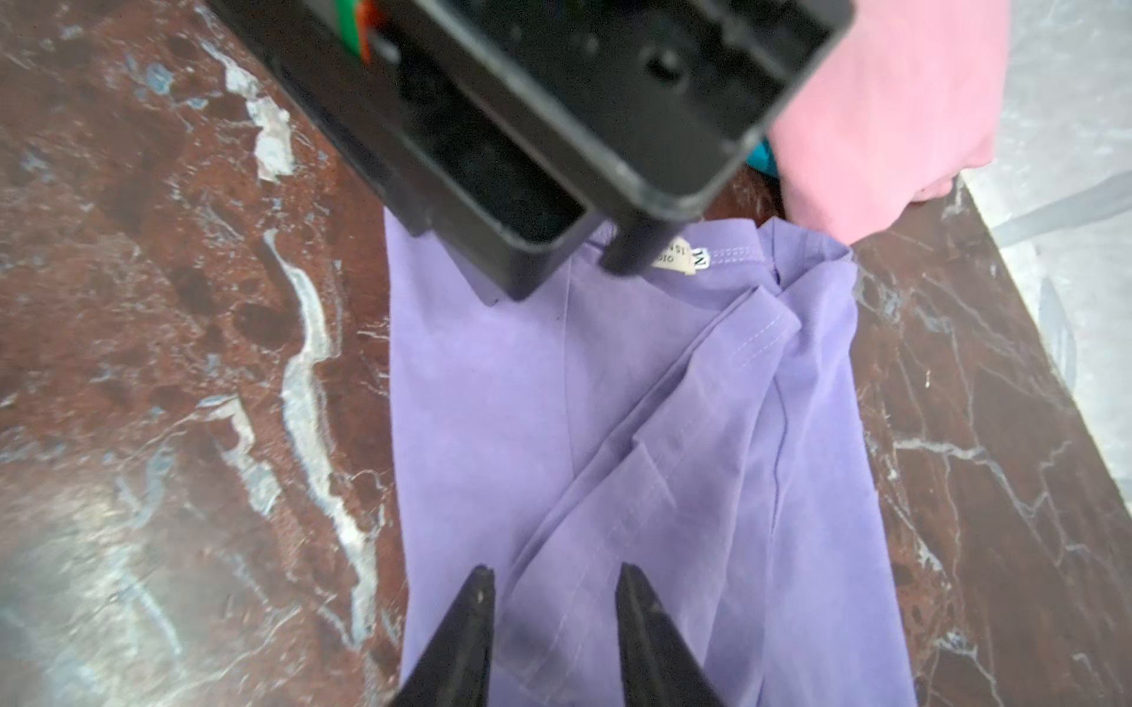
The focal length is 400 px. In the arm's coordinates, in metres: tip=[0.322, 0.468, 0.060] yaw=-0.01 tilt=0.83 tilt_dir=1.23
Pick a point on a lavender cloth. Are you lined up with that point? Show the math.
Lavender cloth: pixel (622, 420)
Spot straight below the gripper: (520, 566)
Error right in the image ≈ 0.044 m
Error up in the image ≈ 0.043 m
Image right, in the arm's axes = (cos(yaw), sin(yaw)) = (cos(-0.01), sin(-0.01)) = (1.000, -0.010)
Image up, in the arm's axes = (-sin(yaw), cos(yaw)) = (0.010, 1.000)
Move = error right × image right + error up × image up = 0.044 × (1.000, -0.010) + 0.043 × (0.010, 1.000) = (0.044, 0.043) m
Target = tip + move = (0.322, 0.468) + (0.044, 0.043) = (0.366, 0.511) m
Distance to move = √(0.044² + 0.043²) = 0.062 m
Lined up (within 0.02 m)? 0.062 ≥ 0.02, so no
